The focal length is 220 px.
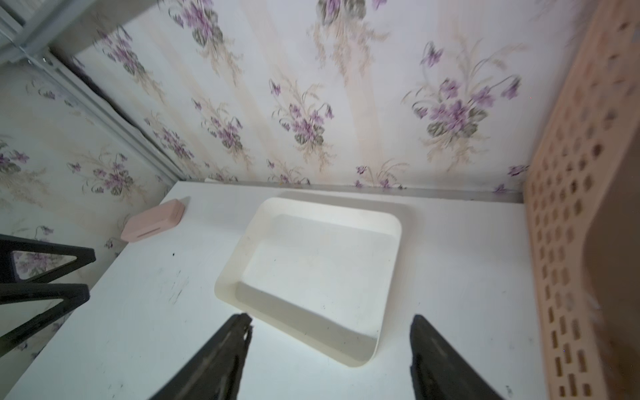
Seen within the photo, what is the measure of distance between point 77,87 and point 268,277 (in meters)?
0.587

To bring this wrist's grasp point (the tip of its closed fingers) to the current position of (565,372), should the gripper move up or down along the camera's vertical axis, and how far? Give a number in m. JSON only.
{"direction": "down", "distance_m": 0.084}

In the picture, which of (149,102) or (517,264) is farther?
(149,102)

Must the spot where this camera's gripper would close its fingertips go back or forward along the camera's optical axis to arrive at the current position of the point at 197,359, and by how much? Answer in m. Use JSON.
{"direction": "back", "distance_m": 0.024}

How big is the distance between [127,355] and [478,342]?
542 mm

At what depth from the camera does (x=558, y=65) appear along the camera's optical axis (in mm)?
220

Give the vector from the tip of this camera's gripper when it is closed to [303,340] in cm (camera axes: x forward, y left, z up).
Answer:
(19.8, 2.4, -12.2)

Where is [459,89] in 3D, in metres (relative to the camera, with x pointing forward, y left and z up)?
(0.265, -0.163, 0.120)

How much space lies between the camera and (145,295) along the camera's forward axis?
1.513ft

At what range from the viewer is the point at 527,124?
0.878 ft

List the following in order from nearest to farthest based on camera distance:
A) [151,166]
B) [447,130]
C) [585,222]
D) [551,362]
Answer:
1. [585,222]
2. [551,362]
3. [447,130]
4. [151,166]

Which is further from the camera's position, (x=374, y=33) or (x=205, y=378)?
(x=374, y=33)

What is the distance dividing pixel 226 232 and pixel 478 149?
47.6cm

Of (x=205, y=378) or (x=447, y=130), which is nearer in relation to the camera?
(x=205, y=378)

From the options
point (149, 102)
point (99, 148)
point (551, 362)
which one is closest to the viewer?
point (551, 362)

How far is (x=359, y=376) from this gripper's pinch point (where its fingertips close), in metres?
0.218

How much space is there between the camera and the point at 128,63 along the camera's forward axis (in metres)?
0.436

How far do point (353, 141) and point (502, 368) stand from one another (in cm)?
31.6

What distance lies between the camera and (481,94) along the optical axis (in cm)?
26.1

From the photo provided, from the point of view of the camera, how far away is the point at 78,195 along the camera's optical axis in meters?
0.537

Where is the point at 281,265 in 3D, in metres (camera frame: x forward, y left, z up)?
(0.387, 0.068, -0.107)

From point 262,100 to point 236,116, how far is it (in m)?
0.083

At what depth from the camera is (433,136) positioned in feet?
1.046

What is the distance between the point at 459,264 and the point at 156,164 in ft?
2.547

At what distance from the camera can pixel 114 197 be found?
0.597m

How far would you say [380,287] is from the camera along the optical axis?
1.012 ft

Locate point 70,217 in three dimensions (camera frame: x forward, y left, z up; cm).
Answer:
(53.0, 59.5, -4.2)
